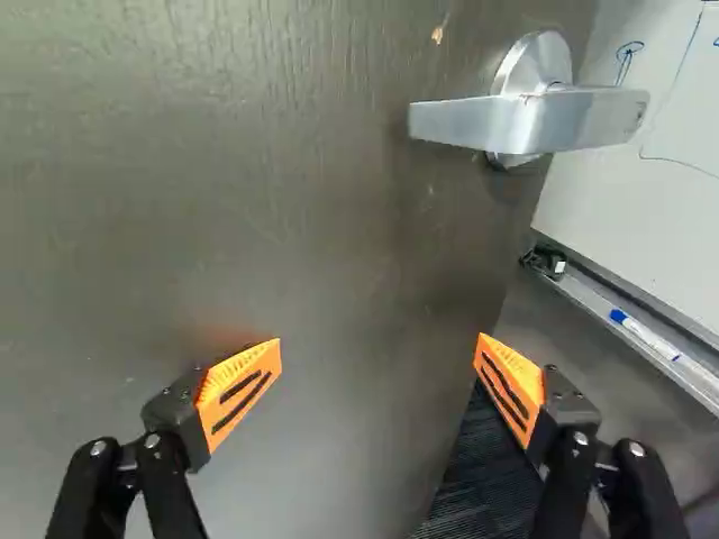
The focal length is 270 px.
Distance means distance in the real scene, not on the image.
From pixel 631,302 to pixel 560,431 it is 0.58 meters.
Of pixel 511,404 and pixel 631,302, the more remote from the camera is pixel 631,302.
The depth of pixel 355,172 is 0.15 meters.
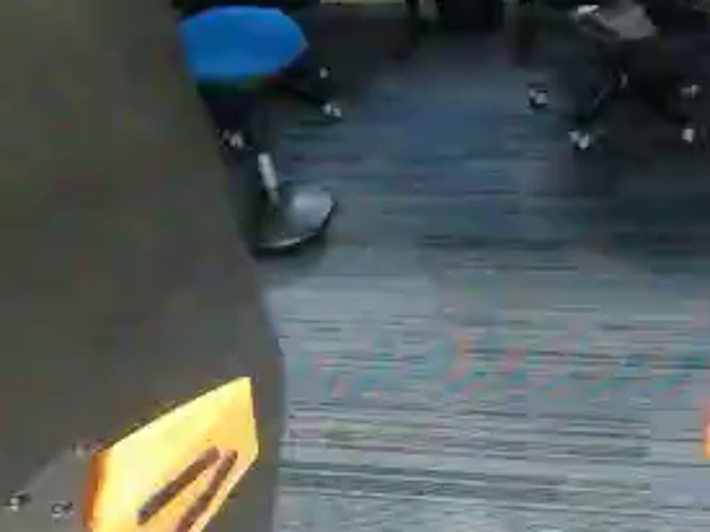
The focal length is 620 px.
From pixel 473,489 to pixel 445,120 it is 1.47 meters.
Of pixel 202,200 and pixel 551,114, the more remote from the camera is pixel 551,114.
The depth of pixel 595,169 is 1.83 meters.
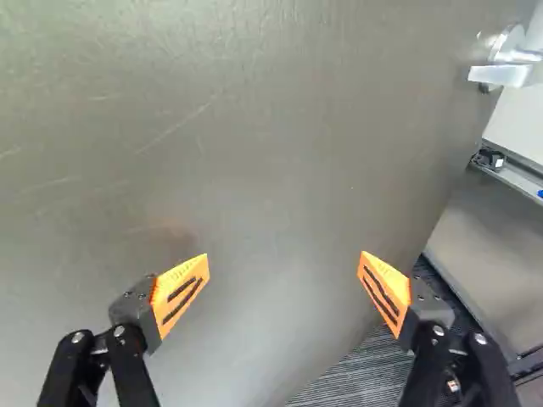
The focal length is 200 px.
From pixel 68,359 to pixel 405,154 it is 0.34 meters.
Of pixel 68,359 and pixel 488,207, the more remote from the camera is pixel 488,207.
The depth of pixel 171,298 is 0.13 meters.
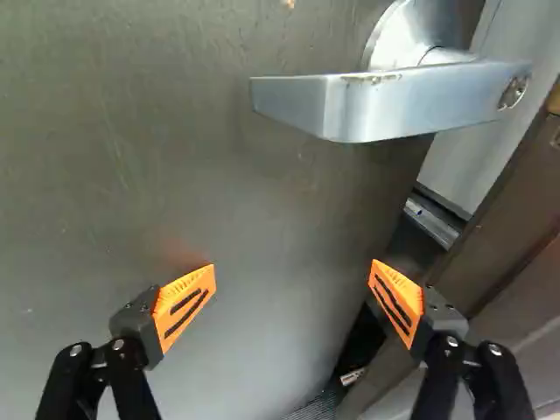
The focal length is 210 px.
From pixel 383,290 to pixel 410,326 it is 0.03 meters.
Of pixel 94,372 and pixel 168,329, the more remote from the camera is pixel 168,329.
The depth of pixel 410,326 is 0.12 meters.
